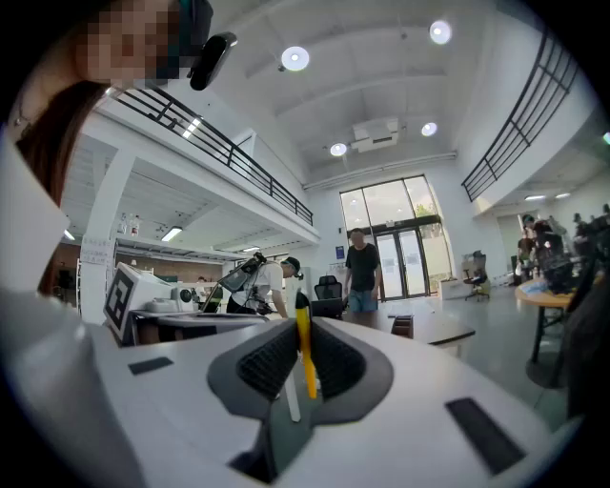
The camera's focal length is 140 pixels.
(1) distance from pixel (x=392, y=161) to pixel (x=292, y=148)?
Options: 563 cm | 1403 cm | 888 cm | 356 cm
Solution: 356 cm
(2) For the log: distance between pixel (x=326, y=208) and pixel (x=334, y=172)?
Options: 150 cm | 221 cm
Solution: 150 cm
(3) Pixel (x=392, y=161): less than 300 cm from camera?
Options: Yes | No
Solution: No
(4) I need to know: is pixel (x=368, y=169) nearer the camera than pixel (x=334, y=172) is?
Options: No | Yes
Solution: Yes
